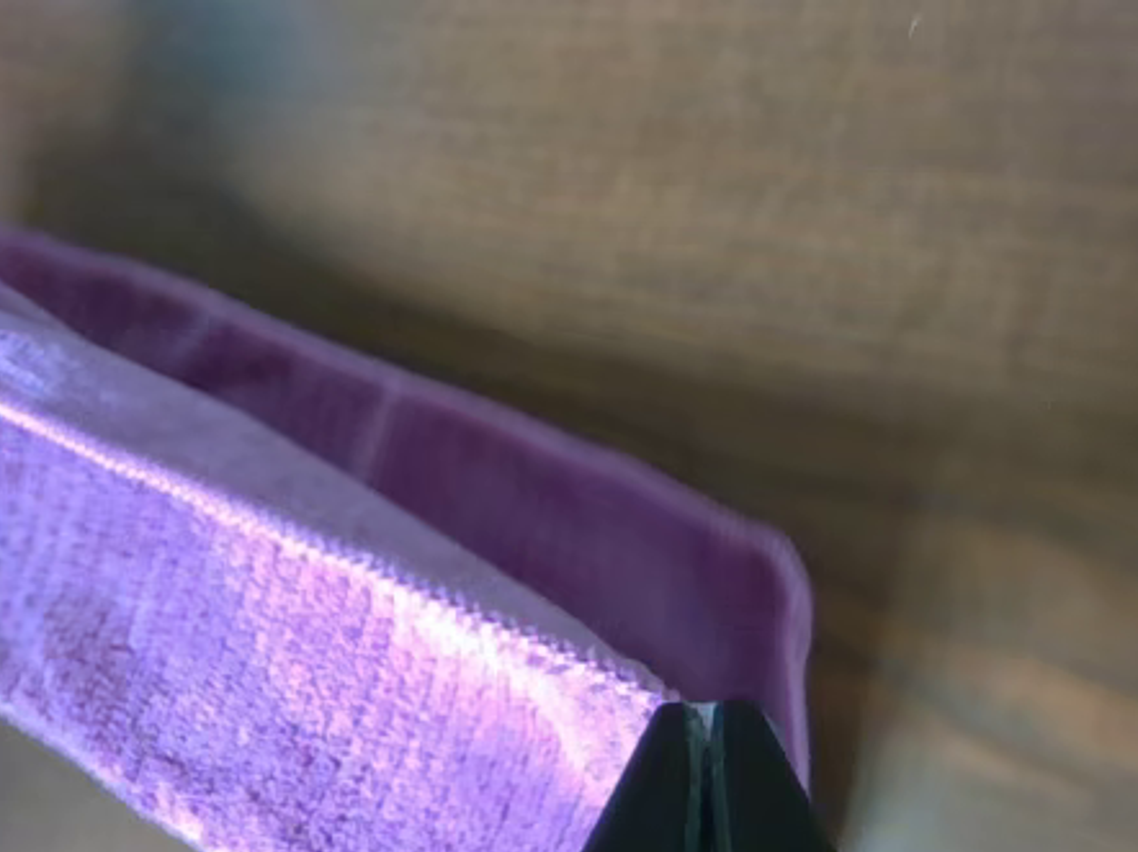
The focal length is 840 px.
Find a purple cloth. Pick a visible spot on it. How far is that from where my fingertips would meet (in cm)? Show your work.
Where the fingertips would meet: at (693, 766), depth ≈ 9.5 cm
Purple cloth: at (338, 606), depth ≈ 20.3 cm
Ahead = object depth - fingertip depth = 20.3 - 9.5 = 10.8 cm
Right of the fingertips ≈ -8.7 cm
Down from the fingertips ≈ 0.1 cm
Straight-line distance = √(ahead² + right² + down²) = √(10.8² + (-8.7)² + 0.1²) = 13.9 cm
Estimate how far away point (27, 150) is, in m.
0.277
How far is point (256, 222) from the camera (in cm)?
24.4
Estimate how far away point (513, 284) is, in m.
0.217
